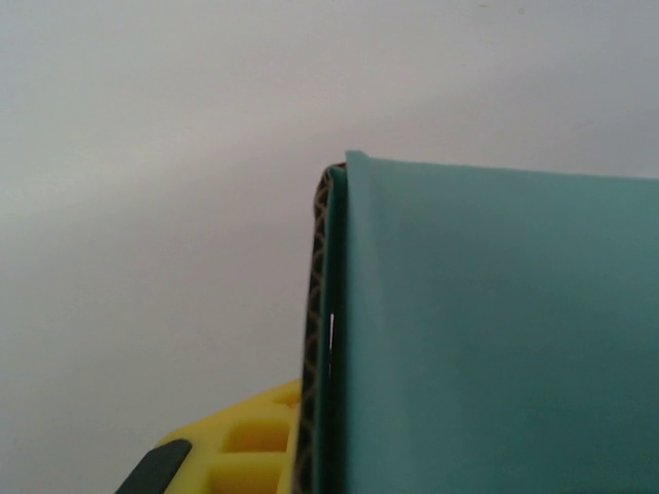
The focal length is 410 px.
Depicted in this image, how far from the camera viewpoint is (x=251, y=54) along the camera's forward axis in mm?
230

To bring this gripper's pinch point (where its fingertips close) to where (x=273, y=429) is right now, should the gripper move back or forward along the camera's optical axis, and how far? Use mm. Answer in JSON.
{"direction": "back", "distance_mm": 21}

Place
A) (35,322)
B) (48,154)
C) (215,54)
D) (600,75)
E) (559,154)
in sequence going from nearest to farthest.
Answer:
(35,322) → (48,154) → (559,154) → (215,54) → (600,75)

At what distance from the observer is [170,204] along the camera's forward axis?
16.6 cm

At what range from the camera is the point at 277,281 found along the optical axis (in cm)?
15.1

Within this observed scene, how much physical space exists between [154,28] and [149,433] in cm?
22.3

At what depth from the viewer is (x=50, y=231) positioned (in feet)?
0.506

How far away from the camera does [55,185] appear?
0.166m

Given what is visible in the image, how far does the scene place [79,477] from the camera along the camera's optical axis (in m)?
0.112

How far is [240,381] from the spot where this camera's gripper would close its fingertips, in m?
0.048

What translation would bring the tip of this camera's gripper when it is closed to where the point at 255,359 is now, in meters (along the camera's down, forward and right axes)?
(0.003, 0.041, -0.025)

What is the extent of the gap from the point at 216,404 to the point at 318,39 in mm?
214

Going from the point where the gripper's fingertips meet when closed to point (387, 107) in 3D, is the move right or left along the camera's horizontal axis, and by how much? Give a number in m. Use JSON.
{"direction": "right", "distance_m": 0.031}

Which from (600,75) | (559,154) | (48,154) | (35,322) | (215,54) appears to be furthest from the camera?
(600,75)

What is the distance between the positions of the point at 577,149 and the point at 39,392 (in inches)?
9.99

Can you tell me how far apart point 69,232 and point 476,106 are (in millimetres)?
207

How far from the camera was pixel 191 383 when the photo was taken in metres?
0.128

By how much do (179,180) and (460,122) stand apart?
0.144 meters

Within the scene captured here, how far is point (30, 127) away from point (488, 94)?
0.772 ft

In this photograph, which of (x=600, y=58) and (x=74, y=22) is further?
(x=600, y=58)

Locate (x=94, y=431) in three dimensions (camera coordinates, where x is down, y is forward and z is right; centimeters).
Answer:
(5.5, 11.8, -6.9)

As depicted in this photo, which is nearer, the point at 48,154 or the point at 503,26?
the point at 48,154

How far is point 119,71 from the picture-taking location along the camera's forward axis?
0.692ft

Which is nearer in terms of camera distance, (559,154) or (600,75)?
(559,154)

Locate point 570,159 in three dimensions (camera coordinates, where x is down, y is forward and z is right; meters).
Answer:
(-0.045, 0.204, 0.125)

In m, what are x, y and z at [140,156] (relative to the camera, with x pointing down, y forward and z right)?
(-0.040, 0.179, -0.083)

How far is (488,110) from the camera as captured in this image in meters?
0.221
